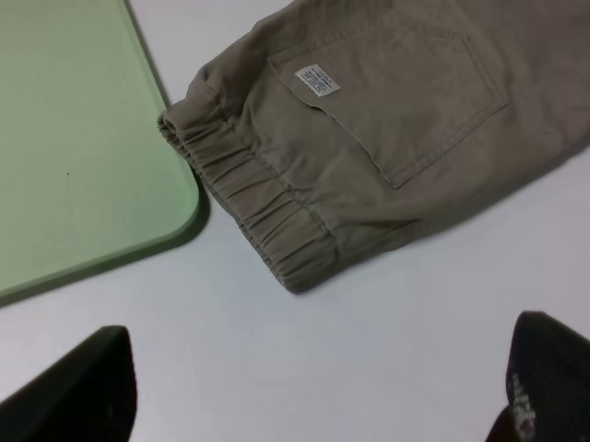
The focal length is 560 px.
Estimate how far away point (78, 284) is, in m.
0.378
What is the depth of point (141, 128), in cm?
44.4
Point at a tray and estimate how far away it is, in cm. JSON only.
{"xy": [74, 138], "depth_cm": 43.8}
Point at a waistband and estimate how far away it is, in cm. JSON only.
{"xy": [249, 198], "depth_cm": 38.3}
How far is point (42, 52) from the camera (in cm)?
48.8
